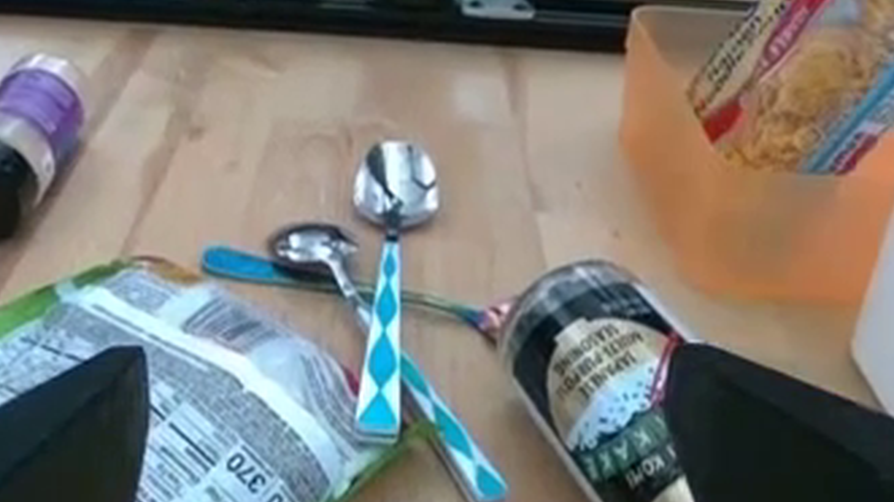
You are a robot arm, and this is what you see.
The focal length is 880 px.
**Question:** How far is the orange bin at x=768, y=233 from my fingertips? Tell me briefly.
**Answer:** 30.3 centimeters away.

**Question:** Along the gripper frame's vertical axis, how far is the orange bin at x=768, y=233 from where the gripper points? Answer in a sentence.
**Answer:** The gripper should go 7.2 centimeters down.

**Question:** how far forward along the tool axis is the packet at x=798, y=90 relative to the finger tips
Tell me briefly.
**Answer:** Roughly 27.8 centimeters ahead of the tips.

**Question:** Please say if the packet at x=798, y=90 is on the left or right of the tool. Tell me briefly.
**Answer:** Right, I think.

